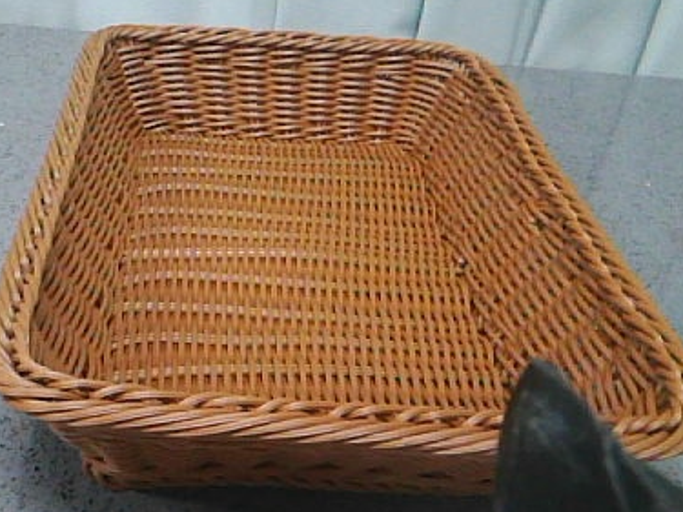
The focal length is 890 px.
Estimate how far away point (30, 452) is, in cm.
33.7
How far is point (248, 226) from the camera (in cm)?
46.6
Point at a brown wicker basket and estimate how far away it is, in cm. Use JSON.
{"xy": [297, 254], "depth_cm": 44.6}
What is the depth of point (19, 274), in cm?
31.8
